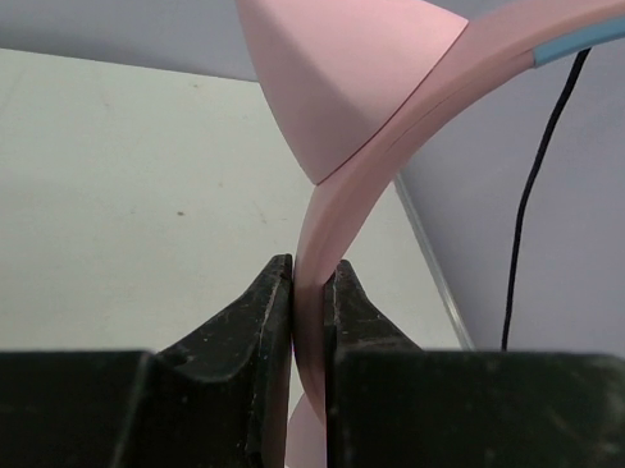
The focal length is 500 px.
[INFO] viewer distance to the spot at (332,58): 0.102 meters
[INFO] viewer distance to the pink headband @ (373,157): 0.106 meters
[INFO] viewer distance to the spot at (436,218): 0.867 meters
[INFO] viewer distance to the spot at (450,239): 0.848 meters
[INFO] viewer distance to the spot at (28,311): 0.476 meters
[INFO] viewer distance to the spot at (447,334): 0.768 meters
